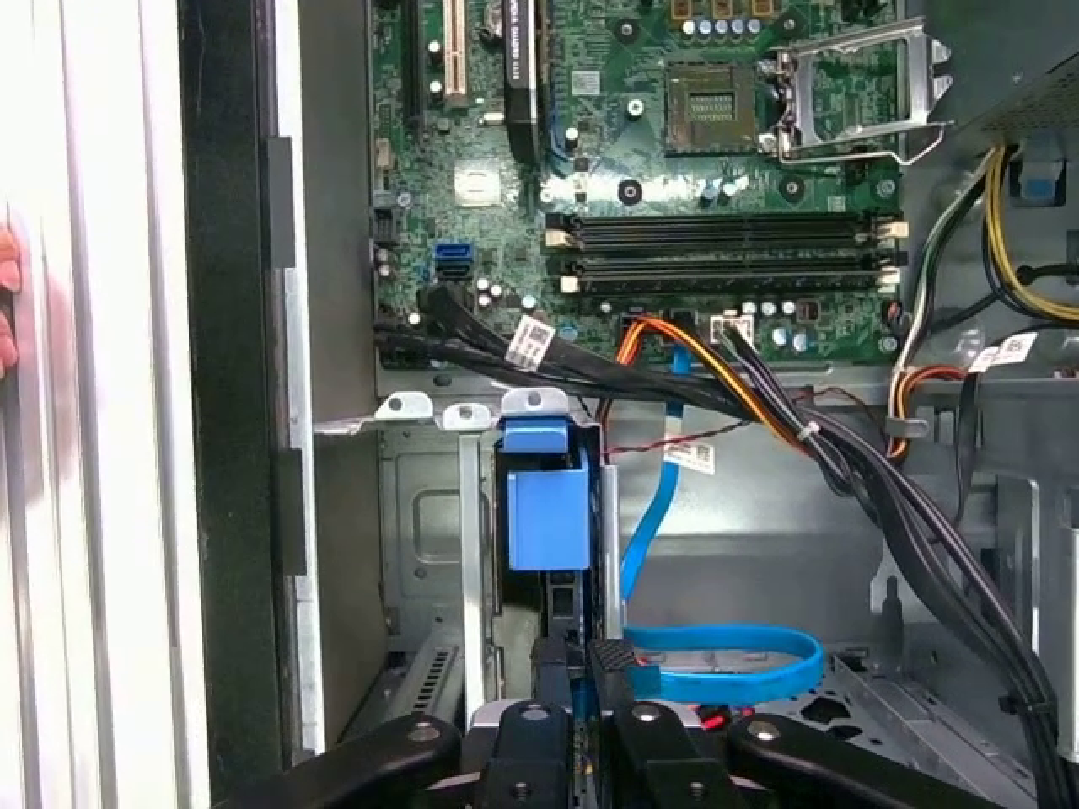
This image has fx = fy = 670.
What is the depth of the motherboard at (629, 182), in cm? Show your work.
True size ≈ 24.2 cm
Edges: (375, 182), (897, 182)
Size in the image = 897 − 375 = 522 px
Depth = focal length × true size / size in the image = 670 × 24.2 / 522 = 31.1 cm
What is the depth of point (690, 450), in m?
0.27
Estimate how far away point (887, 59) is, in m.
0.30
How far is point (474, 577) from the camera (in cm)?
17.8
